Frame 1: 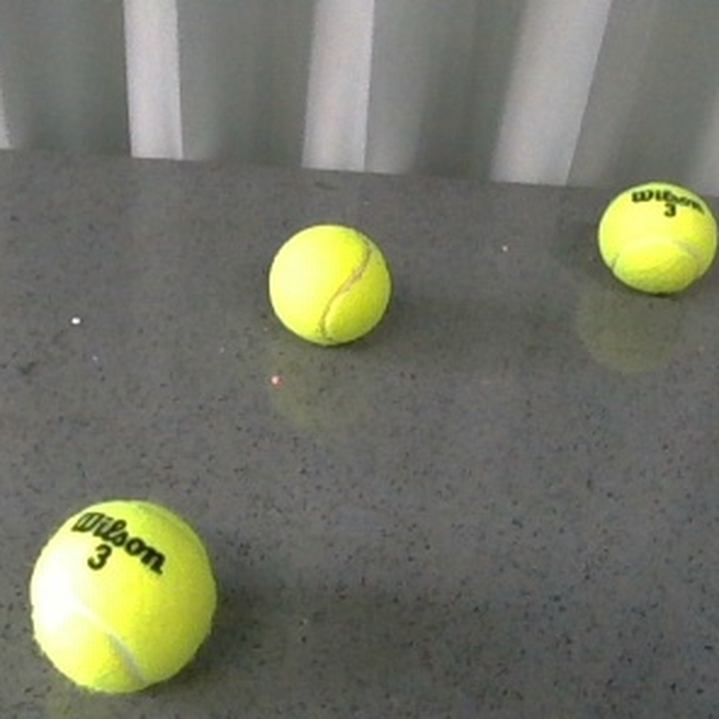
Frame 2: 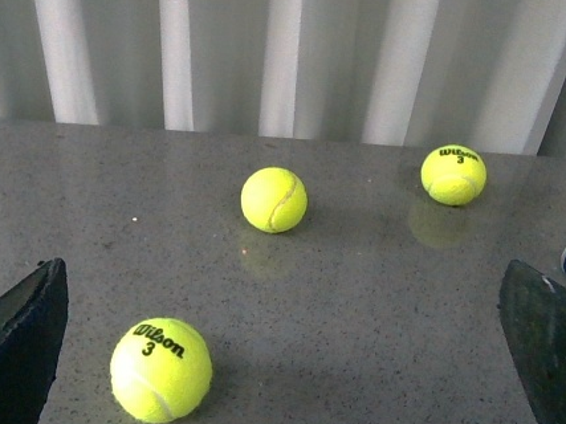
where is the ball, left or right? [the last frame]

left

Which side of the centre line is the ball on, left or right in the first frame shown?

left

